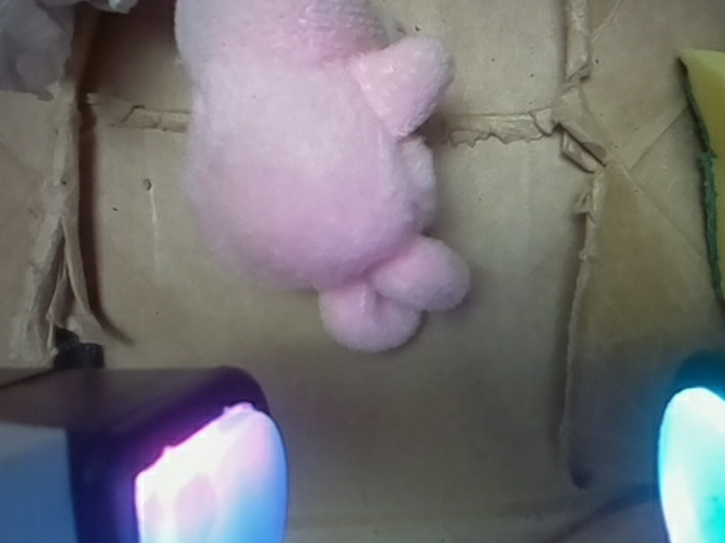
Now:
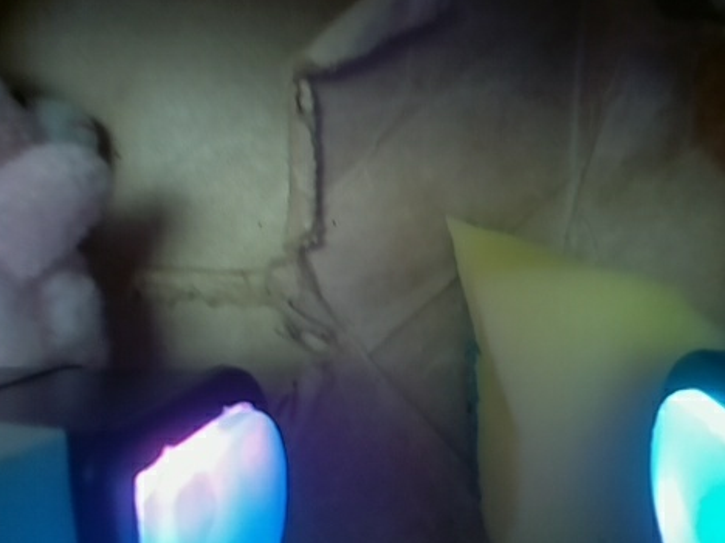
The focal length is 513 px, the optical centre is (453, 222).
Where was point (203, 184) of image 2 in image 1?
[485, 46]
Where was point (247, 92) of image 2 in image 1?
out of view
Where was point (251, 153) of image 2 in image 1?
[519, 18]
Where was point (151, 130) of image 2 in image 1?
[439, 7]
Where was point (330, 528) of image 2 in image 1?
[611, 314]
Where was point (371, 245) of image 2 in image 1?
[623, 81]
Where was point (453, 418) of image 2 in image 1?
[695, 220]
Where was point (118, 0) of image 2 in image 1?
out of view
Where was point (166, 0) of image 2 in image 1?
out of view
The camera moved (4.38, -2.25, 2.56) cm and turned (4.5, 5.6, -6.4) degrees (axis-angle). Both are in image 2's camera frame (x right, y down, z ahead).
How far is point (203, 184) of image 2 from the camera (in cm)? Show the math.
Same point in image 1: (485, 46)
Lens distortion: small
With the camera's turn undone = (485, 46) rotated by (-4.5, -5.6, 6.4) degrees = (451, 92)
Disparity in x = 451 − 203 = 248 px
Pixels from centre = 451 − 453 = -2 px
Depth = (focal length × move right − pixels from centre × move ahead) / disparity = (513 × 4.38 − (-2) × 2.56) / 248 = (2246.94 − (-5.12)) / 248 = 2252.06 / 248 = 9.1 cm
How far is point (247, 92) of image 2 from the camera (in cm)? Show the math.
Same point in image 1: out of view, so can't triangulate
Estimated depth ≈ 9.1 cm
